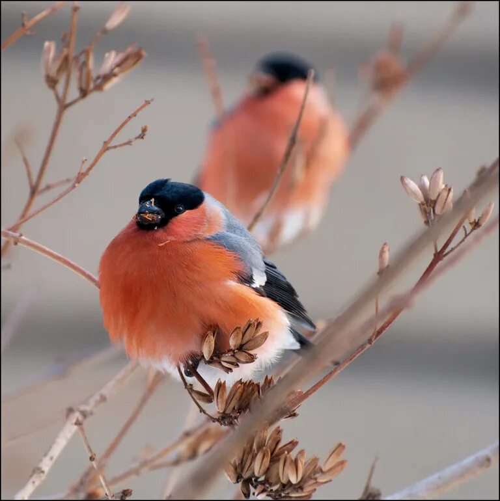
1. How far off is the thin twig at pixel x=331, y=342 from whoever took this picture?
around 37 cm
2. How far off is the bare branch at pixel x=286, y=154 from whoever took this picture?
around 53 cm
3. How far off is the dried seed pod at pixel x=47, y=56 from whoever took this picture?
around 50 cm
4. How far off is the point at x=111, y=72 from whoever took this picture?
around 50 cm
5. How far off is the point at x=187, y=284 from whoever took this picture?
around 53 cm
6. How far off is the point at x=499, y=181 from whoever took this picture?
around 37 cm
